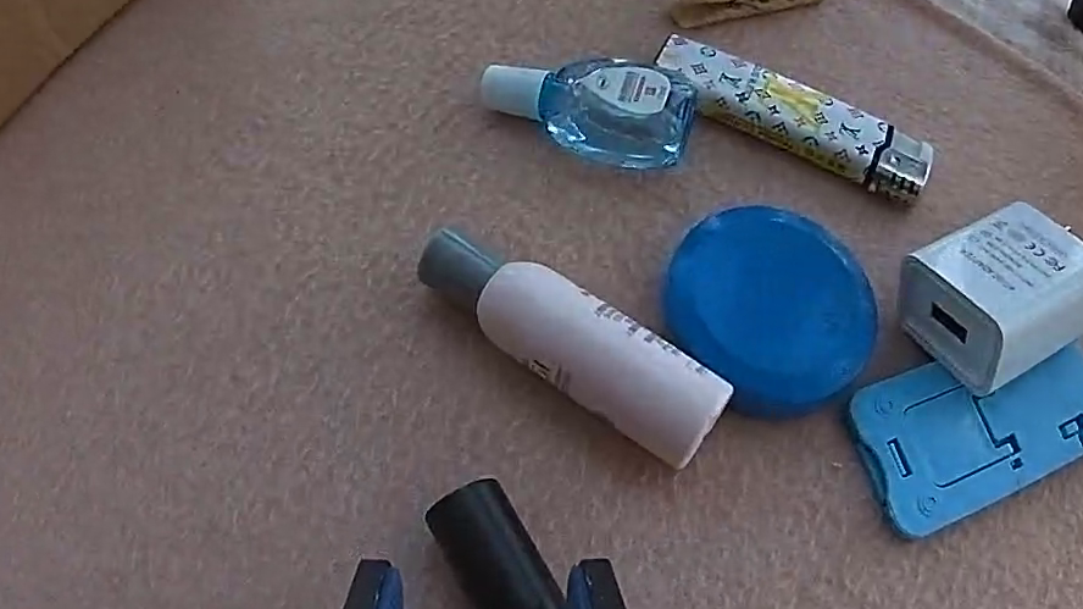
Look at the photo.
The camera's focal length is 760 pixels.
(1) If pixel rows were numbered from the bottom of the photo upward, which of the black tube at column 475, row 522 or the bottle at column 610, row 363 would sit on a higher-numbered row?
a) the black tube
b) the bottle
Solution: b
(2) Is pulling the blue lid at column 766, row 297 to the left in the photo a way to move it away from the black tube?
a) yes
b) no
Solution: b
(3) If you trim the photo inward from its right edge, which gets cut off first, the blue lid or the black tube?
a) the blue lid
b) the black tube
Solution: a
